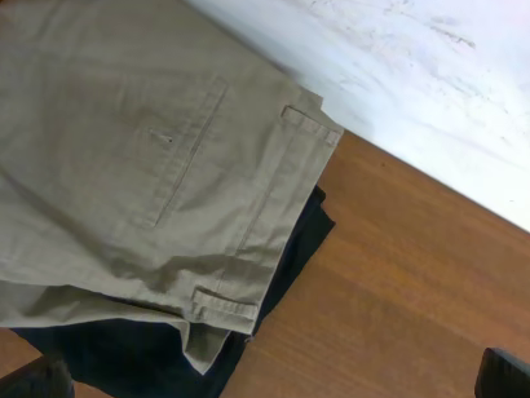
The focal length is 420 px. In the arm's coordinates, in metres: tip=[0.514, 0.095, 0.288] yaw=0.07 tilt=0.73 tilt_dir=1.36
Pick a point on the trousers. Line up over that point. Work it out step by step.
Trousers: pixel (84, 185)
Going straight down, the gripper lands at: (199, 341)
Error right in the picture ≈ -0.094 m
Error up in the picture ≈ 0.115 m
Picture right, in the arm's axes = (cos(yaw), sin(yaw)) = (cos(0.07), sin(0.07)) = (0.998, 0.070)
Picture up, in the arm's axes = (-sin(yaw), cos(yaw)) = (-0.070, 0.998)
Move = error right * picture right + error up * picture up = -0.094 * (0.998, 0.070) + 0.115 * (-0.070, 0.998) = (-0.102, 0.108) m
Target = tip + move = (0.514, 0.095) + (-0.102, 0.108) = (0.412, 0.203) m
Length of the move = sqrt((-0.102)^2 + 0.108^2) = 0.149 m
Lined up before moving (within 0.02 m)? 0.149 >= 0.02, so no
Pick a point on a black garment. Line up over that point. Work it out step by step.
Black garment: pixel (154, 366)
Going straight down, the gripper lands at: (199, 341)
Error right in the picture ≈ -0.033 m
Error up in the picture ≈ -0.021 m
Picture right, in the arm's axes = (cos(yaw), sin(yaw)) = (cos(0.07), sin(0.07)) = (0.998, 0.070)
Picture up, in the arm's axes = (-sin(yaw), cos(yaw)) = (-0.070, 0.998)
Move = error right * picture right + error up * picture up = -0.033 * (0.998, 0.070) + (-0.021) * (-0.070, 0.998) = (-0.031, -0.023) m
Target = tip + move = (0.514, 0.095) + (-0.031, -0.023) = (0.483, 0.072) m
Length of the move = sqrt((-0.031)^2 + (-0.023)^2) = 0.039 m
Lined up before moving (within 0.02 m)? 0.039 >= 0.02, so no
